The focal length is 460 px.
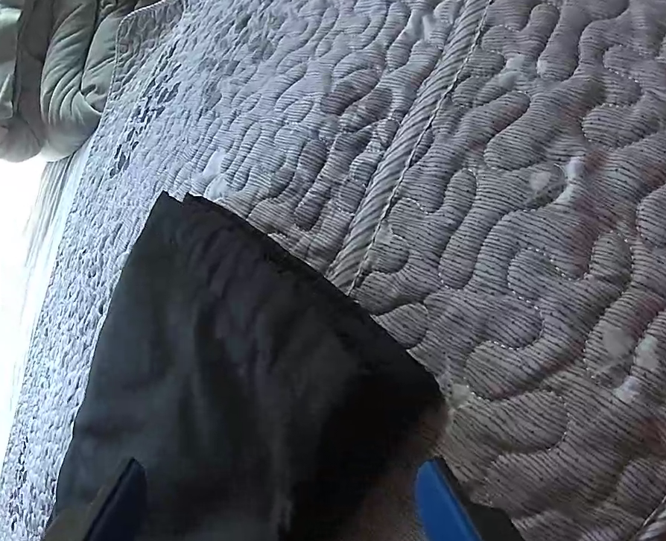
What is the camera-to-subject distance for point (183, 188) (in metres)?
0.33

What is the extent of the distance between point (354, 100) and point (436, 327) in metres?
0.13

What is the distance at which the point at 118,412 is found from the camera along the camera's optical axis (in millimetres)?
227

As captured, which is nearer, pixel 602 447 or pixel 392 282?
pixel 602 447

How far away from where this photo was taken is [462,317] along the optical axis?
0.504 ft

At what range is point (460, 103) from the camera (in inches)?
7.35

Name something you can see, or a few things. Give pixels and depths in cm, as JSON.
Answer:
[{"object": "bed", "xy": [627, 358], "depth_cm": 11.4}, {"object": "quilt", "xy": [614, 175], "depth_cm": 13.2}, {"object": "bunched grey-green duvet", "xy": [41, 48], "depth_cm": 72.6}]

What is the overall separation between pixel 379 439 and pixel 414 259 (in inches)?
2.79

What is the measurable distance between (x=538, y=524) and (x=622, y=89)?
0.15 meters

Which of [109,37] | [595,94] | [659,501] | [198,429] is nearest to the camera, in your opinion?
[659,501]

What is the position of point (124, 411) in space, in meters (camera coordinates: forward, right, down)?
(0.222, -0.113, 0.075)

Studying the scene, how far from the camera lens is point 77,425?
260 mm

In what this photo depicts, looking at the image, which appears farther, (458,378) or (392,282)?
(392,282)

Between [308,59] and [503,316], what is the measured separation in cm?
20.9

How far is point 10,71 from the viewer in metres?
0.68

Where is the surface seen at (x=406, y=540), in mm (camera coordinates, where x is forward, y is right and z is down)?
(138, 28, 92)

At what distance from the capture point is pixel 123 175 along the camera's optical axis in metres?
0.49

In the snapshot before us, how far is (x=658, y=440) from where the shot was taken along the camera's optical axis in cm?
10.2
